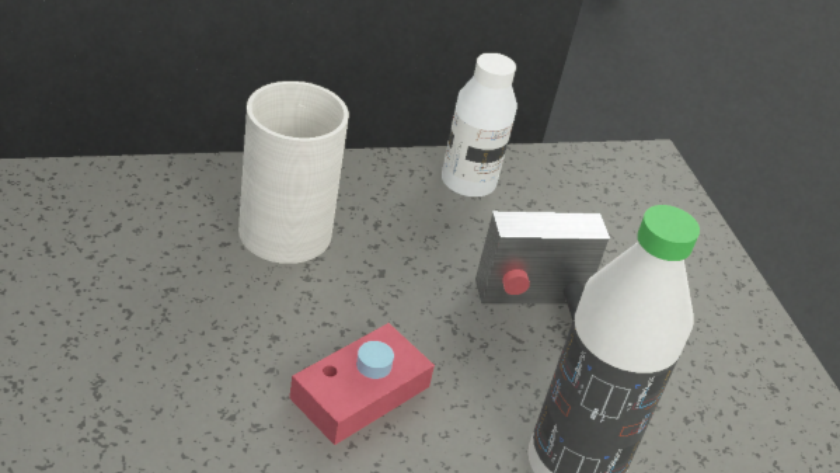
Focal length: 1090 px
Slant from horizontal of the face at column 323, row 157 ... 90°
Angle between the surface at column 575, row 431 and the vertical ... 0°
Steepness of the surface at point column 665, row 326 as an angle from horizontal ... 65°
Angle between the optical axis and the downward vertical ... 49°
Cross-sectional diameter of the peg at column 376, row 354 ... 0.023 metres
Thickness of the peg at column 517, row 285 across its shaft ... 0.018 metres
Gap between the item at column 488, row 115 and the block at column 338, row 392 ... 0.183 metres
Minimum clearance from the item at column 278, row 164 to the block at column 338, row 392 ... 0.095 metres
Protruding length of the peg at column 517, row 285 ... 0.007 metres
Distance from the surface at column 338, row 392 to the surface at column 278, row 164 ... 0.160 metres
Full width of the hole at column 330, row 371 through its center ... 0.009 metres
